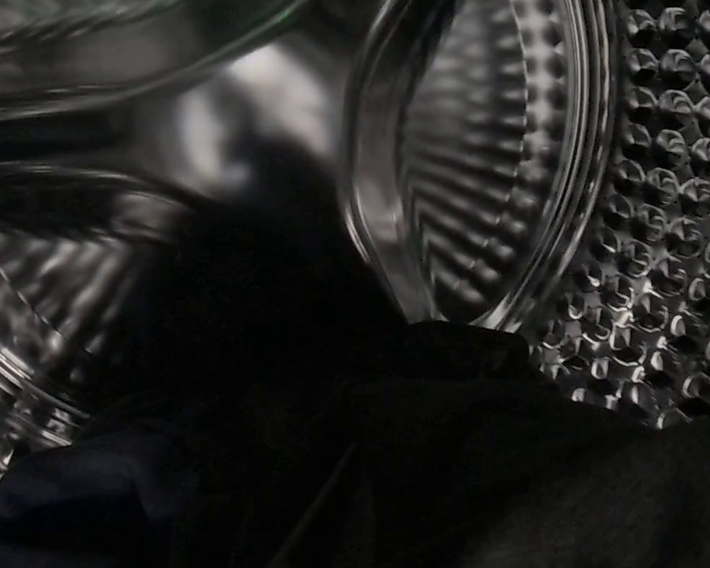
Of the shiny perforated steel drum located at (709, 125) and the spot at (647, 300), nearest the camera position is the shiny perforated steel drum located at (709, 125).
Straight-line distance, the shiny perforated steel drum located at (709, 125) to the spot at (599, 16): 11 centimetres.
The z-distance from the camera to the spot at (624, 87) is 21 centimetres.
The distance from the camera to the spot at (599, 16) is 19 centimetres.
